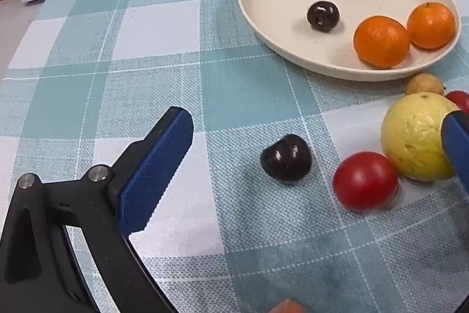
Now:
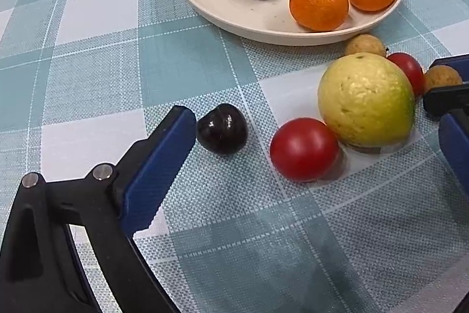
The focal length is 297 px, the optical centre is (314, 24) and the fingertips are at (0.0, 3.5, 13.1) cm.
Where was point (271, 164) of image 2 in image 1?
[330, 194]
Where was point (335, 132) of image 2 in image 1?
[395, 166]
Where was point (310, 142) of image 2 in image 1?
[372, 175]
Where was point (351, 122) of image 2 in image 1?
[413, 157]
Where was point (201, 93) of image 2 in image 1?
[264, 121]
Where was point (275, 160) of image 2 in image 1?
[336, 190]
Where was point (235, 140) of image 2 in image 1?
[301, 169]
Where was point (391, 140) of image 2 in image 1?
[447, 175]
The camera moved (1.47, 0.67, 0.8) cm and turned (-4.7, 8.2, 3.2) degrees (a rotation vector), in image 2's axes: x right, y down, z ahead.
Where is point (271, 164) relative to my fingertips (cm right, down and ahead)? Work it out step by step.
Same point in image 1: (330, 194)
Lens distortion: too large to triangulate
Depth ≈ 13.7 cm
Right of the camera ≈ -2.2 cm
Down from the camera ≈ 7.1 cm
From the fingertips = (right, down, depth) - fingertips = (-2.2, 7.1, 13.7) - (0.0, 3.5, 13.1) = (-2.2, 3.6, 0.6) cm
If I closed now, would that point be between the fingertips? no
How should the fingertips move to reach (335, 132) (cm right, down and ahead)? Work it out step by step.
Same point in image 1: (395, 166)
Lens distortion: too large to triangulate
Depth ≈ 13.7 cm
Right of the camera ≈ 1.0 cm
Down from the camera ≈ 5.3 cm
From the fingertips = (right, down, depth) - fingertips = (1.0, 5.3, 13.7) - (0.0, 3.5, 13.1) = (1.0, 1.8, 0.6) cm
If I closed now, would that point be between the fingertips? no
